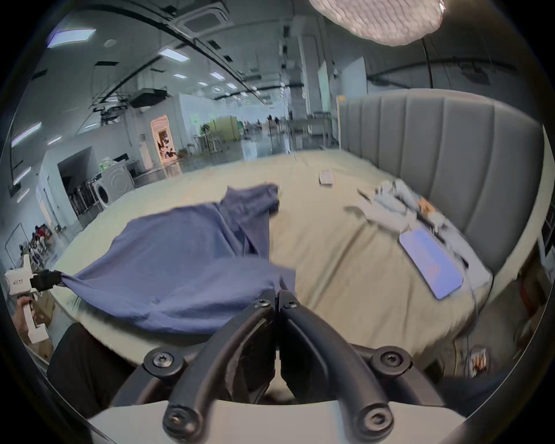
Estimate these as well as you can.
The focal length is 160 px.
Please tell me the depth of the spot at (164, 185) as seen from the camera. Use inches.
about 35.6 in
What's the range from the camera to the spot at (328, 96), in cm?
about 291.0 cm
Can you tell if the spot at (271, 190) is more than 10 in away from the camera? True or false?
true
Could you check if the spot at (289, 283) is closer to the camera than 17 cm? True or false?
false
